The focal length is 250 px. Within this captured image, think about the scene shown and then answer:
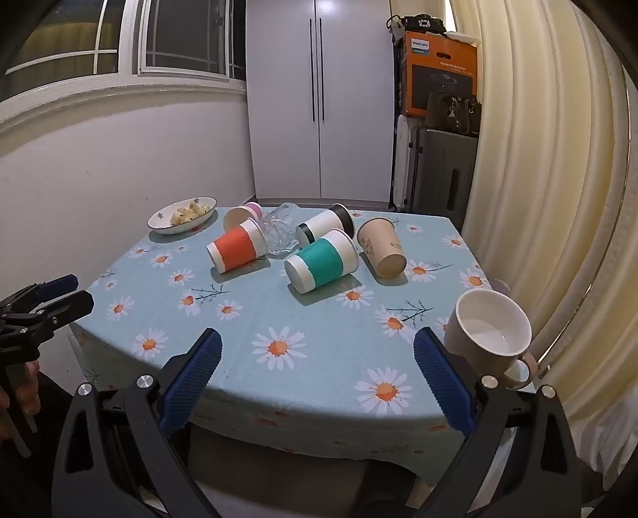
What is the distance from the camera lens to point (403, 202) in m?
1.417

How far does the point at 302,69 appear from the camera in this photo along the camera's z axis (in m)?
1.231

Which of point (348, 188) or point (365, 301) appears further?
point (348, 188)

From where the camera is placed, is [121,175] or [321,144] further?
[321,144]

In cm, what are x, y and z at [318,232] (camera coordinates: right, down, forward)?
(0.4, -5.6, 41.8)

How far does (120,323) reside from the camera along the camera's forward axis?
0.294m

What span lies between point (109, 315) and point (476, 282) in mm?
638

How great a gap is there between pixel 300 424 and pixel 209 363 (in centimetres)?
18.9

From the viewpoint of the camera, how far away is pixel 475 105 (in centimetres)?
83.8

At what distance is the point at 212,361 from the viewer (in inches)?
3.97

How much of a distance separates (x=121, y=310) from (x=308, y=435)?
1.175 ft

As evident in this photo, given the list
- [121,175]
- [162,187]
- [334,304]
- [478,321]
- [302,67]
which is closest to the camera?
[478,321]

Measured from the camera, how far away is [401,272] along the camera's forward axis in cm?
39.0

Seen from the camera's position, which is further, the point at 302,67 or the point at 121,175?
the point at 302,67

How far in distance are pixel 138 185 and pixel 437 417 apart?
3.562 feet

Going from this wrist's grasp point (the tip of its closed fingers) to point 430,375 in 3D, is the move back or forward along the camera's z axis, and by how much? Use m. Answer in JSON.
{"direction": "back", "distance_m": 0.039}

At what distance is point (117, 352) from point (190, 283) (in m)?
0.177

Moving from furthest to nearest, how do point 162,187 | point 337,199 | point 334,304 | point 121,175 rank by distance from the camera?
point 337,199 → point 162,187 → point 121,175 → point 334,304

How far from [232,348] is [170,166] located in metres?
1.000

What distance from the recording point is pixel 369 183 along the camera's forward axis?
162.6cm

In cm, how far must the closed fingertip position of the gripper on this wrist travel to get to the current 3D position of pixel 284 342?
17.0

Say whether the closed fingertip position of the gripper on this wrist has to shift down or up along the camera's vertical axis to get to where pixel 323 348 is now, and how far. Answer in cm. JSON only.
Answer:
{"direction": "down", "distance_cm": 6.1}

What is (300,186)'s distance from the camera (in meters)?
1.719

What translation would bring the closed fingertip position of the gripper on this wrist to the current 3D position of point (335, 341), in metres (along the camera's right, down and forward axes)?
(0.021, 0.055, 0.154)

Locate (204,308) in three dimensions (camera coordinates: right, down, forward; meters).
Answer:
(-0.165, 0.064, 0.332)

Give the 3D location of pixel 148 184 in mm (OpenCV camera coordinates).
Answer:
(-685, -328, 787)

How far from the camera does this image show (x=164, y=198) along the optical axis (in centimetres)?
90.6
